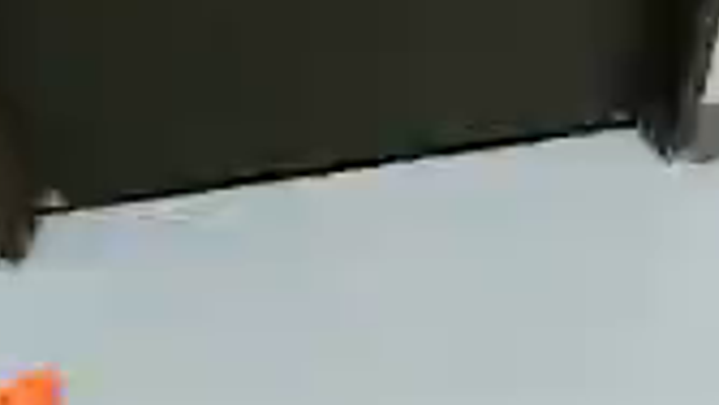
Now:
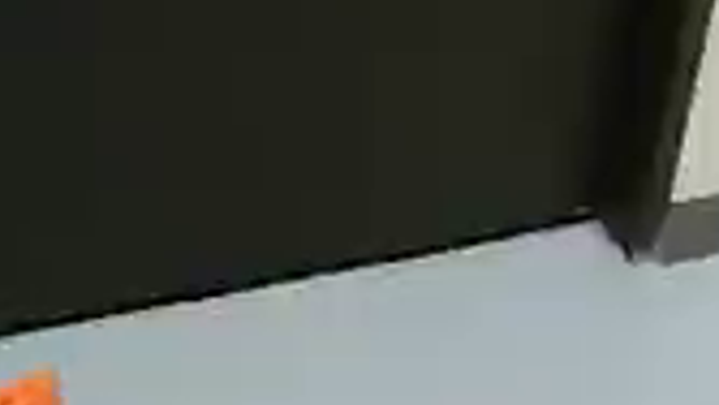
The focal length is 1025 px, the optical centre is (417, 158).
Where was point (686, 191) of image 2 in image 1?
[713, 95]
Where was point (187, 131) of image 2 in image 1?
[282, 20]
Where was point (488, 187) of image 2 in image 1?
[541, 89]
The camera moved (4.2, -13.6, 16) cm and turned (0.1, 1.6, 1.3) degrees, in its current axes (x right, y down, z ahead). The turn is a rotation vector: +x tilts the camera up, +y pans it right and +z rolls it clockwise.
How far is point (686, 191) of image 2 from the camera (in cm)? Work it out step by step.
Same point in image 1: (713, 95)
Lens distortion: small
With the camera's turn undone = (713, 95) rotated by (-0.1, -1.6, -1.3) degrees = (681, 91)
Parallax in y = 91 - 191 = -100 px
Pixels from centre = 91 - 158 = -67 px
Depth = (focal length * move down - pixels from centre * move ahead) / parallax = (1025 * (-13.6) - (-67) * 16) / (-100) = (-13940 - (-1072)) / (-100) = -12868 / (-100) = 128.7 cm
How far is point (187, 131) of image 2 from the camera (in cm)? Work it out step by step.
Same point in image 1: (282, 20)
Lens distortion: small
With the camera's turn undone = (282, 20) rotated by (-0.1, -1.6, -1.3) degrees = (250, 25)
Parallax in y = 25 - 131 = -106 px
Pixels from centre = 25 - 158 = -133 px
Depth = (focal length * move down - pixels from centre * move ahead) / parallax = (1025 * (-13.6) - (-133) * 16) / (-106) = (-13940 - (-2128)) / (-106) = -11812 / (-106) = 111.4 cm
